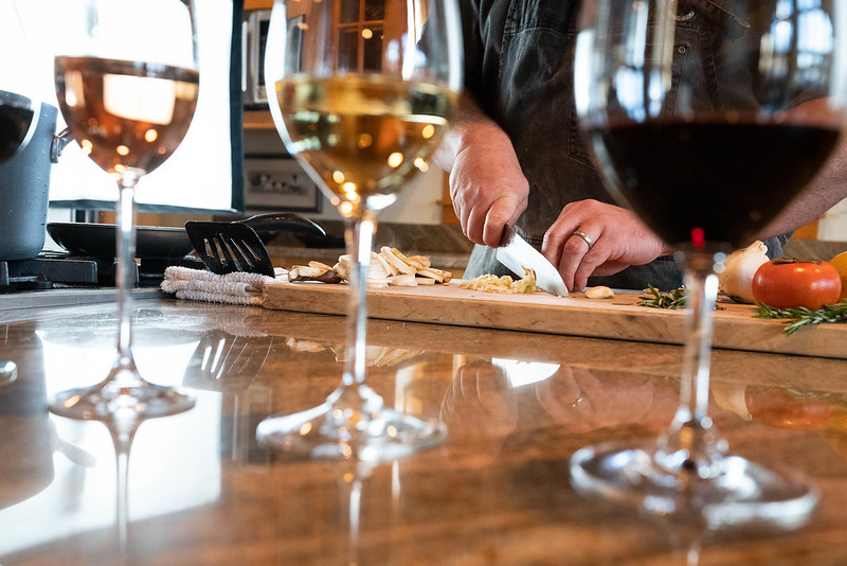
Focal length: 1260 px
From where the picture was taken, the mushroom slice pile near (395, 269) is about 1.429 metres away.
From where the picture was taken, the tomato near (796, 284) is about 1.253 metres away.
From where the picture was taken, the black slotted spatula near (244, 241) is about 1.328 metres away.
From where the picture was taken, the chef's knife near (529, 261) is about 1.429 metres away.
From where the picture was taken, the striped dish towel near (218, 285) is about 1.321 metres away.
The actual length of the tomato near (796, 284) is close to 0.087 metres.
